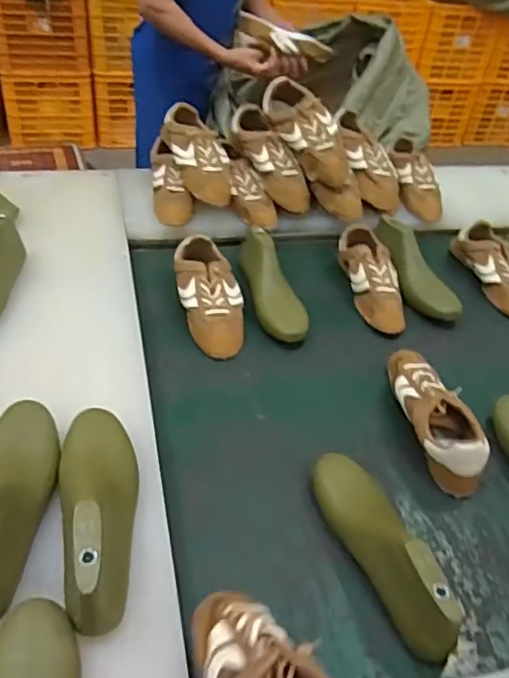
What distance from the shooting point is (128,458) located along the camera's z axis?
2.282 ft

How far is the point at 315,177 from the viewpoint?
1175 mm

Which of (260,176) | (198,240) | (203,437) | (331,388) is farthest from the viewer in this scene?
(260,176)

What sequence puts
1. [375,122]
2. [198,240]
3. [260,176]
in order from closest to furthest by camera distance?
[198,240] → [260,176] → [375,122]

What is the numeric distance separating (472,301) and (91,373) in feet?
2.359

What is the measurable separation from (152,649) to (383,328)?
0.646 metres

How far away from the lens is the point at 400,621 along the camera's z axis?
24.67 inches

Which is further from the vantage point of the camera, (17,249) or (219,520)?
(17,249)

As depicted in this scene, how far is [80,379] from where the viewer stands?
80.0 cm

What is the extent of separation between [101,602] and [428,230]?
1.014 metres

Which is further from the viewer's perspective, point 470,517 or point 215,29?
point 215,29

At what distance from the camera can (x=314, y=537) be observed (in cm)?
72.3

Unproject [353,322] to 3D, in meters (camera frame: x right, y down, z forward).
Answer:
(0.171, -0.028, 1.039)

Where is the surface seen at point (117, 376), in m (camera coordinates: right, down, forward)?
(-0.186, 0.051, 0.812)

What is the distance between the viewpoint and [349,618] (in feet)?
2.120

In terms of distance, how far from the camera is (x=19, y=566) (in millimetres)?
604

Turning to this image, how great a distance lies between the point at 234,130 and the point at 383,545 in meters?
0.875

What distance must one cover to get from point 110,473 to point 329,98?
1555mm

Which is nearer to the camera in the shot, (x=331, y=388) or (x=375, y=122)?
(x=331, y=388)

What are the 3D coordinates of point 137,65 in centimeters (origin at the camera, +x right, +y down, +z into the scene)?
(-32.7, -76.5, 168.5)

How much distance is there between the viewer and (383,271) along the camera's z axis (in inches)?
41.89

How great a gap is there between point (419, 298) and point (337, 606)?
60.1 cm

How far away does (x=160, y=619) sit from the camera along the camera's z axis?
0.593 m
